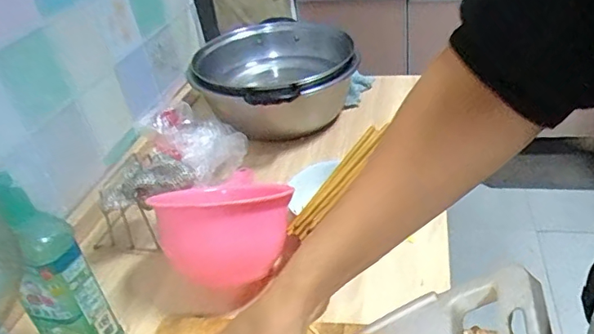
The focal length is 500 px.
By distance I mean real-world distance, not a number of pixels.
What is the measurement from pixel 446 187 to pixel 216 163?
0.473 meters

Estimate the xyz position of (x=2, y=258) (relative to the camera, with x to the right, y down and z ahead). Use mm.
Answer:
(-255, 81, 474)

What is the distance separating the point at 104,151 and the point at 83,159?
0.130 feet

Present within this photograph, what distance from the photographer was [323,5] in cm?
168.7

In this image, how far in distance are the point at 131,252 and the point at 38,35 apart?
29.6 cm

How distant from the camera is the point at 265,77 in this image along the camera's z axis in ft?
3.133

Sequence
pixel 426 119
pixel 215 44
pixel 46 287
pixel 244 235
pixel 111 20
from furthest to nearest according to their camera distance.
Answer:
1. pixel 215 44
2. pixel 111 20
3. pixel 244 235
4. pixel 46 287
5. pixel 426 119

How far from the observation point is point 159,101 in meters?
0.928

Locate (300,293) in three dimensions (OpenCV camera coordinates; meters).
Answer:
(0.003, 0.083, 0.328)

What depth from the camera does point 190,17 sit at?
108.7 centimetres

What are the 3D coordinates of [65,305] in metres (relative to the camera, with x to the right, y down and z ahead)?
(-0.204, 0.125, 0.474)

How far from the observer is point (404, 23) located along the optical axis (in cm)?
168.2

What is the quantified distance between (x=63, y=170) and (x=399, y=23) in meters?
1.268

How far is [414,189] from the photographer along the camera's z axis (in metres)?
0.313

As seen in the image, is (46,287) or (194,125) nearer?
(46,287)

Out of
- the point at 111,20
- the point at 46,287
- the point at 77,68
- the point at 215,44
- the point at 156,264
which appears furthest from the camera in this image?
the point at 215,44

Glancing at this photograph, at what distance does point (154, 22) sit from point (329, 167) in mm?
467

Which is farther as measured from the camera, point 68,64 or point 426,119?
point 68,64

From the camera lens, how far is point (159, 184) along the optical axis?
0.627 meters

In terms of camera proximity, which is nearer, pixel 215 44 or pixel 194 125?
pixel 194 125

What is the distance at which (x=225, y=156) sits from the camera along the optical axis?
75.0cm

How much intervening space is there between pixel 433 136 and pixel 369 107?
2.065 feet

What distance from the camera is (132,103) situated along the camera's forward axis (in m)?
0.846
